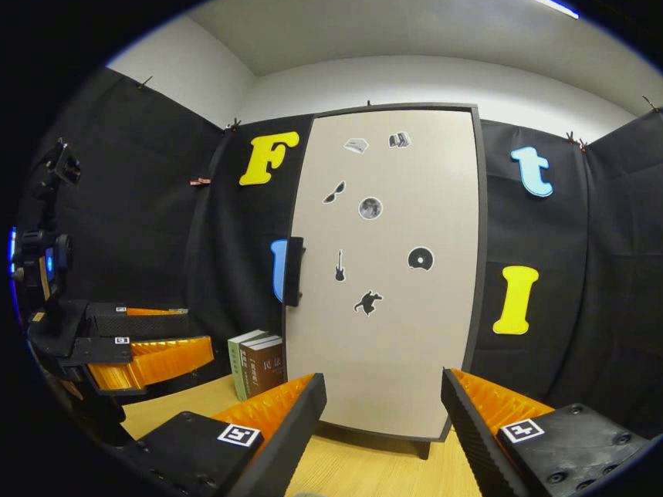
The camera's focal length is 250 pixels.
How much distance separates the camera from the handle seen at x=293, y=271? Approx. 43.0 cm.
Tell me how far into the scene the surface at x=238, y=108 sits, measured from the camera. Approx. 125.2 cm.
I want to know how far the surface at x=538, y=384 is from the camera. Approx. 59.2 cm.
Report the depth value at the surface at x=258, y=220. Approx. 97.3 cm.
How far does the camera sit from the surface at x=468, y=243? Approx. 33.9 cm.
